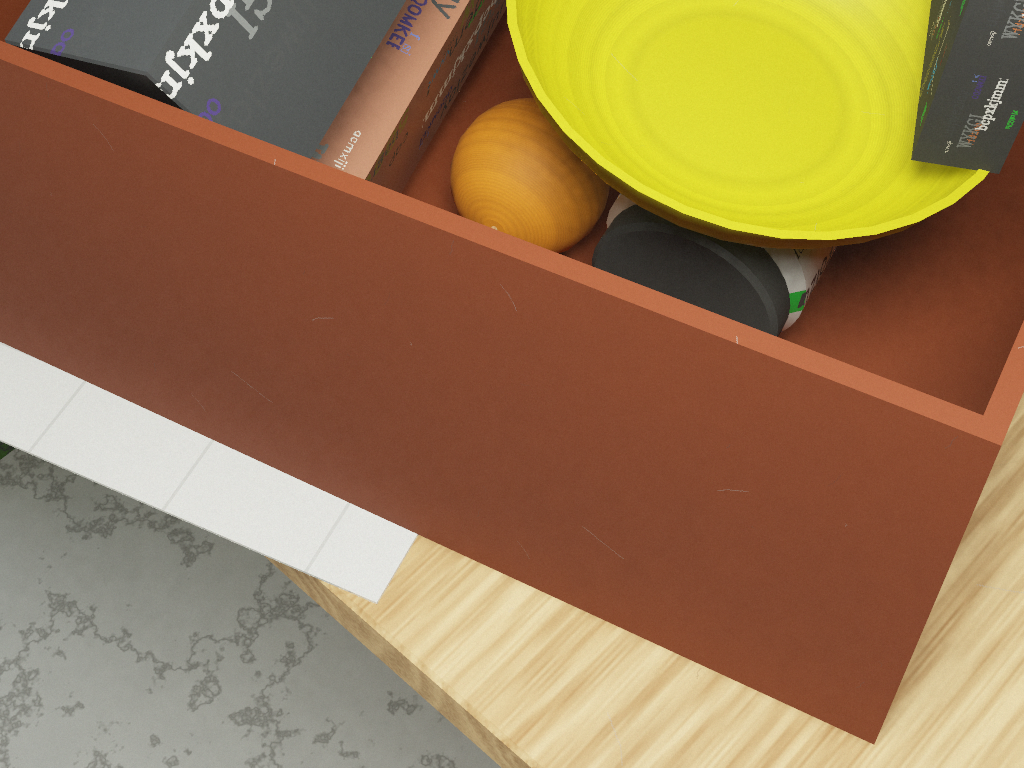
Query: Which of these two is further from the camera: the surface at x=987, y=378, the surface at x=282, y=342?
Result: the surface at x=987, y=378
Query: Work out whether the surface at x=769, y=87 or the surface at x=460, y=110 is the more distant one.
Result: the surface at x=460, y=110
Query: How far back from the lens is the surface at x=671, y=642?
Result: 0.478m
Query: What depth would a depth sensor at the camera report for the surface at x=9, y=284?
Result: 0.524m
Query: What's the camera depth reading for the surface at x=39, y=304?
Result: 0.524m
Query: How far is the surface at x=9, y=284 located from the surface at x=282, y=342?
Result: 0.130m
